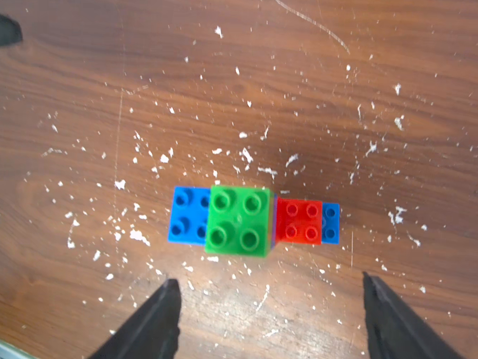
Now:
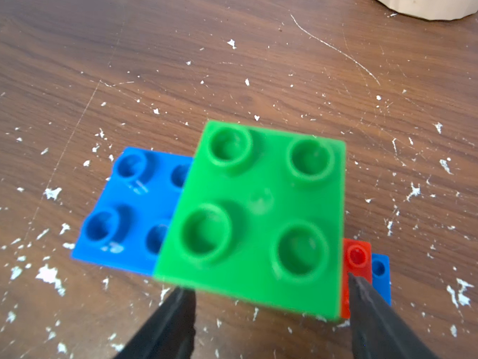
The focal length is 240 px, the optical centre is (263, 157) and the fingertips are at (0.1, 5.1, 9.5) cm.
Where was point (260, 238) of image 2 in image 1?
[237, 235]
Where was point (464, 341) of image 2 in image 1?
[395, 244]
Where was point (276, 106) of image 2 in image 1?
[263, 91]
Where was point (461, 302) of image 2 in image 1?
[396, 221]
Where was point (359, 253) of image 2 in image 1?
[313, 209]
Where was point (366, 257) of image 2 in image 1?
[317, 211]
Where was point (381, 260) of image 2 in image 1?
[332, 207]
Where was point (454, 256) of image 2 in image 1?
[396, 192]
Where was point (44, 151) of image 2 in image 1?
[103, 155]
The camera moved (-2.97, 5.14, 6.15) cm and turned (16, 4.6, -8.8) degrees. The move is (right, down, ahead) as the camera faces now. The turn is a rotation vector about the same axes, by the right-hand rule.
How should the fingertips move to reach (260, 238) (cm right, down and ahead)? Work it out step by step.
In image 1: (237, 235)
Lens distortion: small, but non-square pixels can throw off triangulation
Estimated depth ≈ 4.5 cm
Right of the camera = (x - centre x) × depth / focal length = (260 - 263) × 4.5 / 240 = -0.1 cm
Down from the camera = (y - centre y) × depth / focal length = (238 - 157) × 4.5 / 240 = 1.5 cm
Offset = (right, down, depth) - fingertips = (-0.1, 1.5, 4.5) - (0.1, 5.1, 9.5) = (-0.2, -3.6, -5.0) cm
If I closed now, would that point be between the fingertips? no
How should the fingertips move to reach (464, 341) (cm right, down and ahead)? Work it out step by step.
In image 1: (395, 244)
Lens distortion: small
Corrected for the turn = (395, 244) rotated by (-16, -4.6, 8.8) degrees = (369, 347)
Disparity in x = 369 - 464 = -95 px
Pixels from centre = 369 - 263 = 106 px
Depth = (focal length × move right - pixels from centre × move ahead) / disparity = (240 × (-2.97) - 106 × 6.15) / (-95) = (-712.8 - 651.9) / (-95) = -1364.7 / (-95) = 14.4 cm
Right of the camera ≈ 12.1 cm
Down from the camera ≈ 10.4 cm
Offset = (right, down, depth) - fingertips = (12.1, 10.4, 14.4) - (0.1, 5.1, 9.5) = (12.0, 5.3, 4.9) cm
If I closed now, would that point be between the fingertips? no
